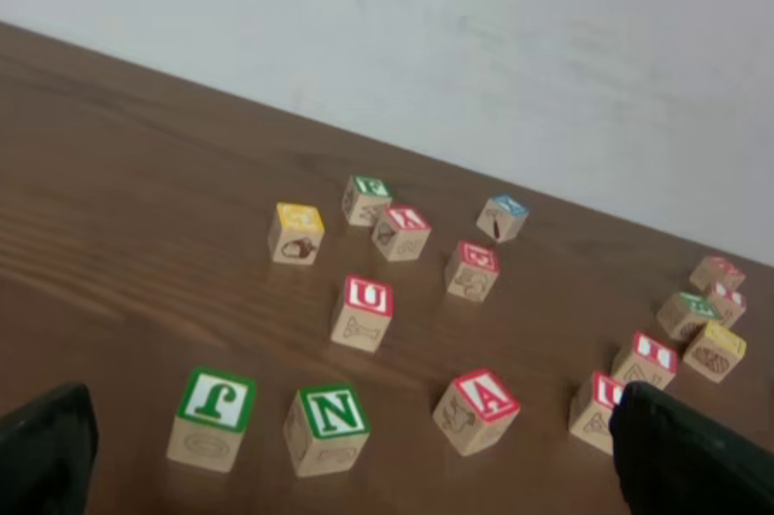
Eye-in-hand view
In photo terms, if a rope tied to the block at (216, 405) is pulled rightwards, does the block at (216, 405) move toward the centre or away from the centre?
A: away from the centre B: toward the centre
=> B
Does `assert z(the yellow-faced cube at (298, 230)) <= z(the block at (216, 405))` pass, with z the distance along the camera's optical axis?
A: no B: yes
=> A
Scanning the photo bottom row first and moving up, which gets encountered later, the yellow-faced cube at (298, 230) or the block at (216, 405)?
A: the yellow-faced cube B: the block
=> A
If the rule is 'grab the block at (216, 405) unless it is closer to the camera than the yellow-faced cube at (298, 230)', should the block at (216, 405) be grabbed?
A: yes B: no
=> B
